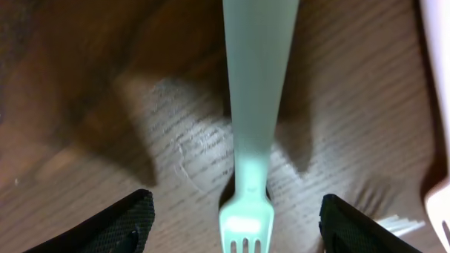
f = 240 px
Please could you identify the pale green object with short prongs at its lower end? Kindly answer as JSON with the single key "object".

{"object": "fork"}

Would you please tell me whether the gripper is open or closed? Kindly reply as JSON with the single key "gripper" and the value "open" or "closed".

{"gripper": "open"}

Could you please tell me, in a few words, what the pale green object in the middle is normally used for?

Eating or picking up food

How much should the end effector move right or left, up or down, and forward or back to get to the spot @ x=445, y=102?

8.1 centimeters to the right, 4.0 centimeters up, 1.5 centimeters forward

